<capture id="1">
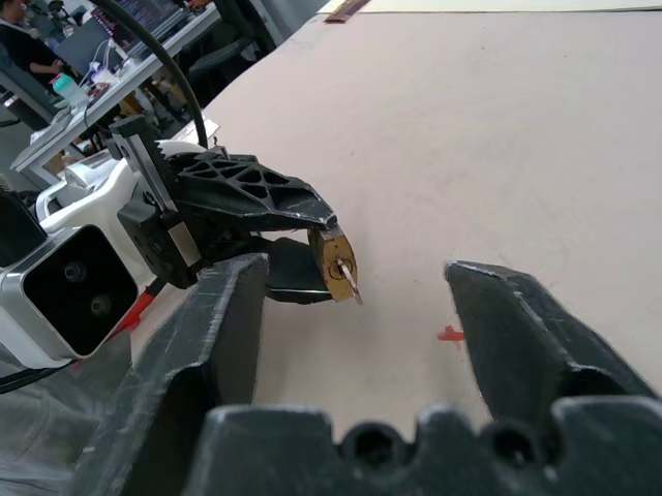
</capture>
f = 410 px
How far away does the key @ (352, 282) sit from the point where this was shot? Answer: 0.135 m
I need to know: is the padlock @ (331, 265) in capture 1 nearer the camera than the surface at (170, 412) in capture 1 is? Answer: No
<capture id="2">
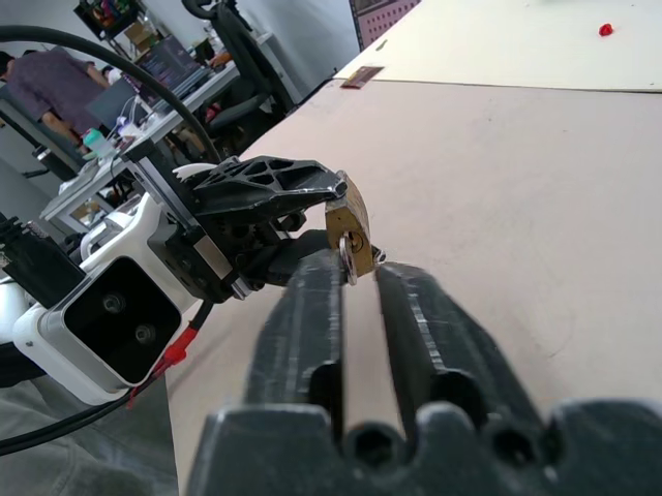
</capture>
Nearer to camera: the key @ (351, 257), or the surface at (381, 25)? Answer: The key @ (351, 257)
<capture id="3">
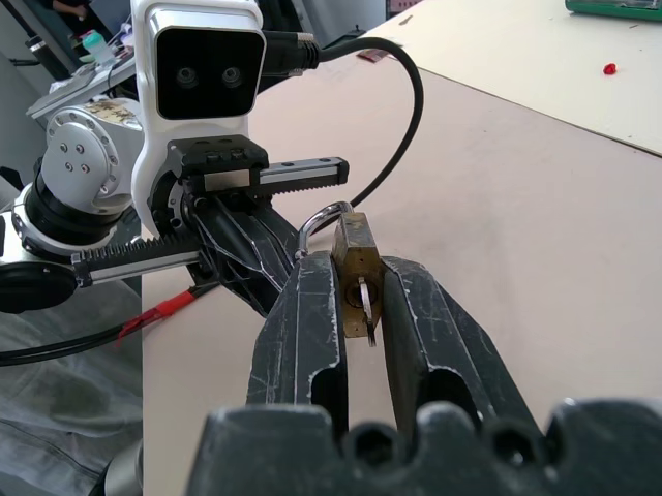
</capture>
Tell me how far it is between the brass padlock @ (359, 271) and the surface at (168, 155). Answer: 0.118 m
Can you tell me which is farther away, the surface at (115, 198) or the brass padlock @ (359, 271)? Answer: The surface at (115, 198)
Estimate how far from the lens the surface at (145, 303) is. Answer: 0.350 m
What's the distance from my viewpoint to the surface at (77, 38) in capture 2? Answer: 0.169 m
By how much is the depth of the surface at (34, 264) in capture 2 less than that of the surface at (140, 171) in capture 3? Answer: 0.028 m
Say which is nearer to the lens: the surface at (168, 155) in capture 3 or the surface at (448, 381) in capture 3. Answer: The surface at (448, 381) in capture 3
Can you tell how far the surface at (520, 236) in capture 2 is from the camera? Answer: 0.234 m
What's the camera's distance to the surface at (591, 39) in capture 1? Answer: 0.249 m
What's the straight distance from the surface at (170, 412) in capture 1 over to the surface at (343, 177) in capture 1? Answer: 0.245 m
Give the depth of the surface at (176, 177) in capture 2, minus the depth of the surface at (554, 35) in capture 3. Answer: -0.268 m
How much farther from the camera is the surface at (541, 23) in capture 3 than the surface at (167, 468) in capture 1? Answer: 0.399 m
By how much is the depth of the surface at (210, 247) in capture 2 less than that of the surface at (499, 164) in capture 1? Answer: 0.053 m
